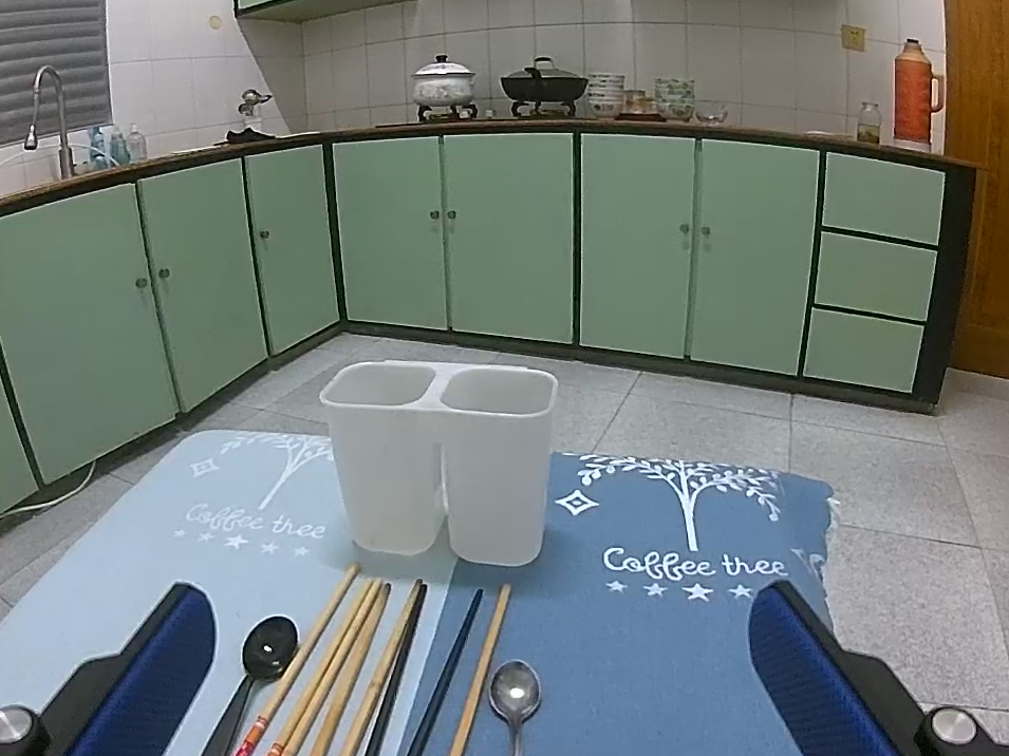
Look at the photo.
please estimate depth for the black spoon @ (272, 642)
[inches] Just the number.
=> 14.6
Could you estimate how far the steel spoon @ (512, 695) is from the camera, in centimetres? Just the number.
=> 34.1
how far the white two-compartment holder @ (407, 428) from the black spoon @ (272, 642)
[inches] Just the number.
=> 6.4
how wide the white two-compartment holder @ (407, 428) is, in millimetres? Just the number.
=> 144
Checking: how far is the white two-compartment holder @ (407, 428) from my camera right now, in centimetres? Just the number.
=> 41.4
